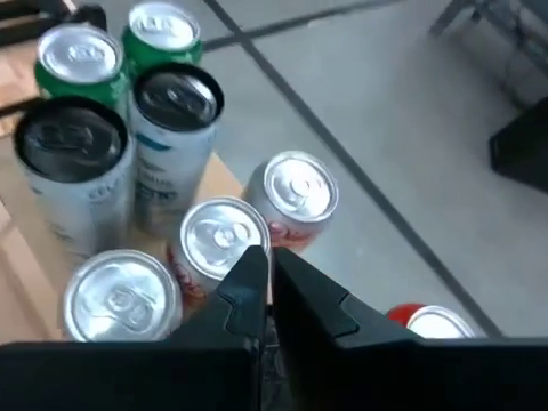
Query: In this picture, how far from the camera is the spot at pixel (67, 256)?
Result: 0.260 metres
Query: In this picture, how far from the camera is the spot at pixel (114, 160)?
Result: 0.181 metres
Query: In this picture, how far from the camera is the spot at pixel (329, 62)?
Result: 2.114 metres
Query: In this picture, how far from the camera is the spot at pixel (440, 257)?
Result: 1.726 metres
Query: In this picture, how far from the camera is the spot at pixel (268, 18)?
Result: 2.124 metres
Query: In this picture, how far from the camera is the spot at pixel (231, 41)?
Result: 1.933 metres
